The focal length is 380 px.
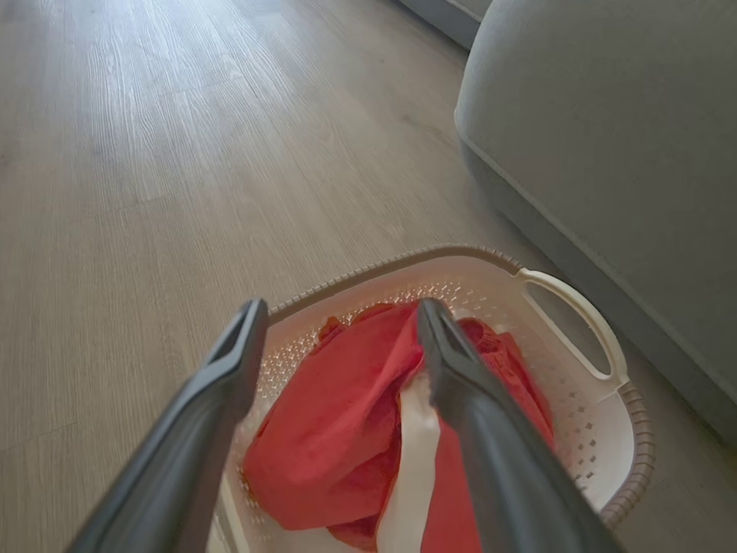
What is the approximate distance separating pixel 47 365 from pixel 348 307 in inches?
15.11

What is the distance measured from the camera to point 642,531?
36.8 centimetres

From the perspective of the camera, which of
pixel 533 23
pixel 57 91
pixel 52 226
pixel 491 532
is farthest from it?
pixel 57 91

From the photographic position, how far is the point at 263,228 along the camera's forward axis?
0.557m

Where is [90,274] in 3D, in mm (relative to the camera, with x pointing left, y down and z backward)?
(388, -2, -500)

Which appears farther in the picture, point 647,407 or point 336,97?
point 336,97

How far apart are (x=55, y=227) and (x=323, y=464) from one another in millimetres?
568

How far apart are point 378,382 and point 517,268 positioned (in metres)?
0.158

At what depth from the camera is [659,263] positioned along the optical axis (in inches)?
13.35

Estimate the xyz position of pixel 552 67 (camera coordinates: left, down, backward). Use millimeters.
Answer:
(-178, -203, -359)

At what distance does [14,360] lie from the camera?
0.427m

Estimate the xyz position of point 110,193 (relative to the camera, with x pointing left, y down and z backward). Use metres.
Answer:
(0.424, -0.137, -0.587)

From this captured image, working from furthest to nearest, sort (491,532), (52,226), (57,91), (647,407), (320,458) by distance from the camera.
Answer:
(57,91) > (52,226) > (647,407) > (320,458) > (491,532)

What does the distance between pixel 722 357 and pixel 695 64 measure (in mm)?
238

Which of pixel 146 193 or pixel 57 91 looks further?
pixel 57 91

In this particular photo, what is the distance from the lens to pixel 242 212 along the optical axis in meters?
0.573

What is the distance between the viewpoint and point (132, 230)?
54.6 centimetres

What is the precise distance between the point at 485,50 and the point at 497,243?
25.4 centimetres

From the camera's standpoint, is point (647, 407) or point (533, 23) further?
point (647, 407)

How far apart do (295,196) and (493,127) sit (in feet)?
1.018

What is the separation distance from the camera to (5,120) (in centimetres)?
69.5

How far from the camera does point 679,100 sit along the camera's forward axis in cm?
28.3

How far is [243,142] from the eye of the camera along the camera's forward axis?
670mm
